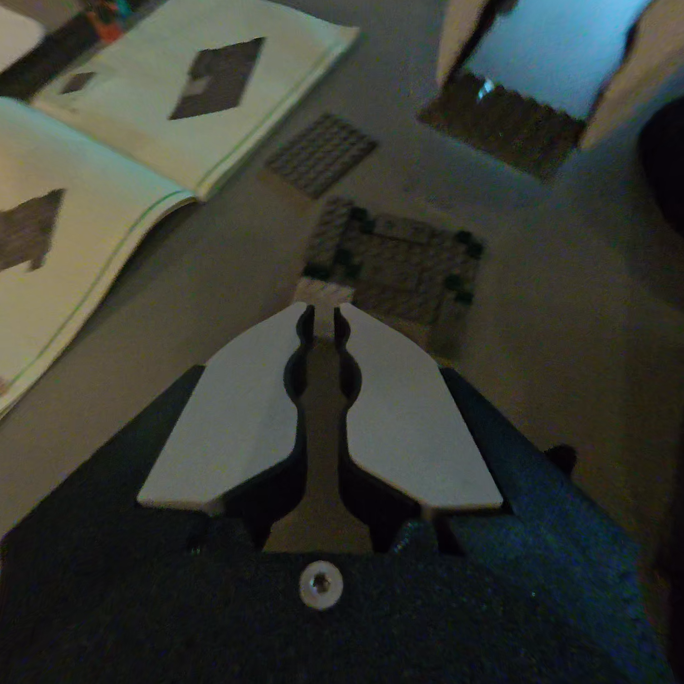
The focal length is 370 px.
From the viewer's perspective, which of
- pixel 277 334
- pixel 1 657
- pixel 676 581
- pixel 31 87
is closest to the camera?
pixel 1 657

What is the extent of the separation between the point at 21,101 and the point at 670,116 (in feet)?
1.528

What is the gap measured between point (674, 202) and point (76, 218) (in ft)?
1.174

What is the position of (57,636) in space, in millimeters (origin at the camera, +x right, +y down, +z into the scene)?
(-34, 35, 44)

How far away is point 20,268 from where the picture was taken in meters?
0.215

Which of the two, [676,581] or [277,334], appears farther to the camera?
[676,581]

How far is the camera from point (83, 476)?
0.214 ft

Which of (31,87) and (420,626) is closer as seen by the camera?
(420,626)

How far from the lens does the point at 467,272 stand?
0.705 ft

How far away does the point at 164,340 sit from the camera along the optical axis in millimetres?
205

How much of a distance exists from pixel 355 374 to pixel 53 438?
185 mm

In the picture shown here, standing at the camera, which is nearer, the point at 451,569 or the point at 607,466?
the point at 451,569

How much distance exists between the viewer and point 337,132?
0.835 feet

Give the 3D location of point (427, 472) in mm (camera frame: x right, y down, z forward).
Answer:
(16, 24, 70)

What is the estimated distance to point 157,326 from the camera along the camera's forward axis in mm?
208

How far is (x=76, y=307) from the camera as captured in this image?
0.674ft

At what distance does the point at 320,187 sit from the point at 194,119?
0.375ft

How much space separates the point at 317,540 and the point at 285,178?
21.7 centimetres

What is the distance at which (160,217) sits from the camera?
212 millimetres

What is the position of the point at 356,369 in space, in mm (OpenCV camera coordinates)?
(3, 7, 96)

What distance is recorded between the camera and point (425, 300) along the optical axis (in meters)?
0.210

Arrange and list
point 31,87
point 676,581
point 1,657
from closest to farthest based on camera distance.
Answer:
point 1,657 < point 676,581 < point 31,87

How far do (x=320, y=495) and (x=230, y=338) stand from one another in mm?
97
